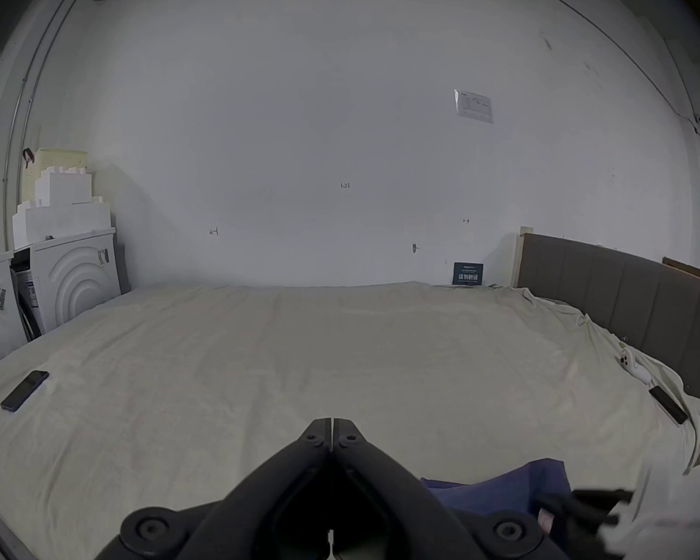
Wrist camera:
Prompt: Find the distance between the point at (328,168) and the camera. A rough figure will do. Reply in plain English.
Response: It's about 115 centimeters away.

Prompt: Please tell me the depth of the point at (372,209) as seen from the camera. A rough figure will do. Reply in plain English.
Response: I'd estimate 120 centimeters.

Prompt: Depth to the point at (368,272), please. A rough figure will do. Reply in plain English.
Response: The depth is 126 centimeters.

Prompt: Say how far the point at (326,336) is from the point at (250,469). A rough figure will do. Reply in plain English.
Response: My estimate is 40 centimeters.

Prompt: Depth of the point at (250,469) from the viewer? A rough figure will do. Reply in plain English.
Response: That's 25 centimeters.

